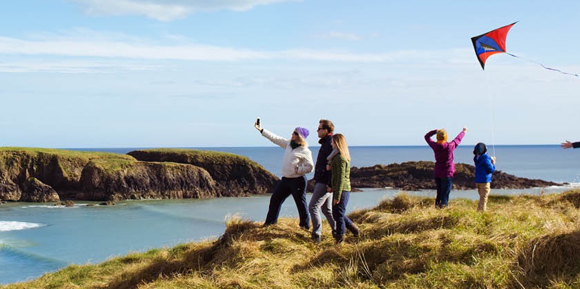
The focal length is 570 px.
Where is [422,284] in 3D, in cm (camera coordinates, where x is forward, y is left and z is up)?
(805, -181, -193)

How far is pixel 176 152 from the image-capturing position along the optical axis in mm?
77840

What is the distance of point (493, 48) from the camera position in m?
14.6

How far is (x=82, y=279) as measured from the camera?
44.0ft

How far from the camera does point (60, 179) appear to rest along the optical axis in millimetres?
65404

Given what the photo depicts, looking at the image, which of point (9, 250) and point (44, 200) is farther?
point (44, 200)

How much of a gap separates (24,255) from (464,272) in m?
27.9

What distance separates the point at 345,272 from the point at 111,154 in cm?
6915

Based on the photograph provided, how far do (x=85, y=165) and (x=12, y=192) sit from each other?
903 cm

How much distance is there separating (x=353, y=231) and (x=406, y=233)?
3.46ft

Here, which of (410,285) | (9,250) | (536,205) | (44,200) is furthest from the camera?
(44,200)

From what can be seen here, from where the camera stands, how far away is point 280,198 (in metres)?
11.0

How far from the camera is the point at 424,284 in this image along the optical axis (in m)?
8.05

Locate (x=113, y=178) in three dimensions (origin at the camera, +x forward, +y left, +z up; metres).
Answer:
(66.53, 20.90, -4.02)

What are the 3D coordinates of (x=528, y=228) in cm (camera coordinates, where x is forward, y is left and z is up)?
(927, -372, -132)

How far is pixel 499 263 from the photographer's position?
812 cm

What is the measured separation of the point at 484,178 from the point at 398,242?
5.14m

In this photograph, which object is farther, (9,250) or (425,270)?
(9,250)

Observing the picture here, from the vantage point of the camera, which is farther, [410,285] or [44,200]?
[44,200]

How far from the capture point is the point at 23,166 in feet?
213

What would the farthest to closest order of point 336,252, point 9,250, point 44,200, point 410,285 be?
point 44,200 → point 9,250 → point 336,252 → point 410,285

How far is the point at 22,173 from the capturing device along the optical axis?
64455mm

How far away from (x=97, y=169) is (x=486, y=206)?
59462mm
